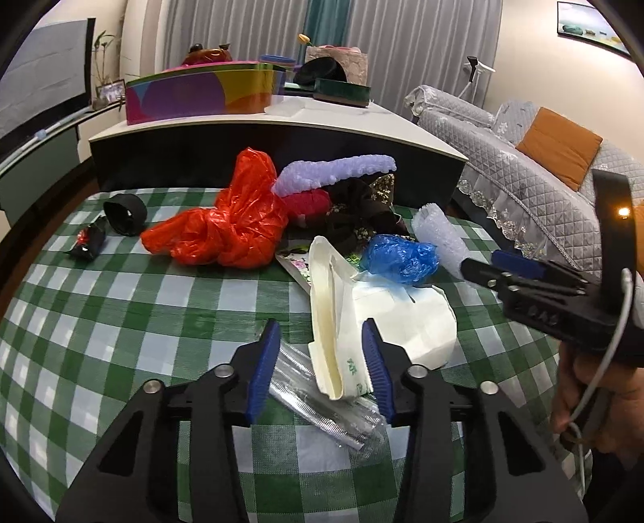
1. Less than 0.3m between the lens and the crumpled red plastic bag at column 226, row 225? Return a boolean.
true
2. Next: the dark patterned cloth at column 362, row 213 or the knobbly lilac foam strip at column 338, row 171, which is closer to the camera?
The knobbly lilac foam strip is nearer the lens.
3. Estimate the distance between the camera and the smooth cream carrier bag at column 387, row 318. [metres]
0.171m, roughly.
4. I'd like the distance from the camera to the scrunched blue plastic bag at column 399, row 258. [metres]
0.170m, roughly.
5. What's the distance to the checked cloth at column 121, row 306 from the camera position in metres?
It's 0.158m away.
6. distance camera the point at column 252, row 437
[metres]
The depth is 0.115m.
